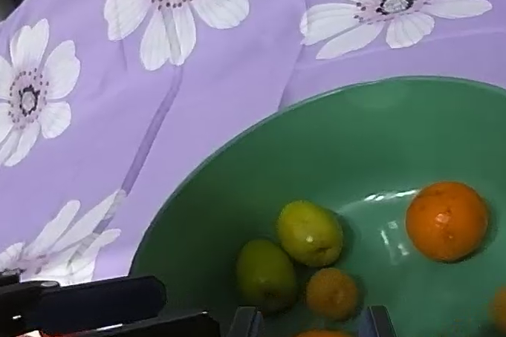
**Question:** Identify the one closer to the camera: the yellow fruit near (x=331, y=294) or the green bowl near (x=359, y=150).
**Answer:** The yellow fruit is nearer the lens.

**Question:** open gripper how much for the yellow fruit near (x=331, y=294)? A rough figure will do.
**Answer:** It measures about 3 cm.

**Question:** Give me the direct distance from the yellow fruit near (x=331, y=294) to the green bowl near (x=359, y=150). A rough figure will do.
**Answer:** Around 9 cm.

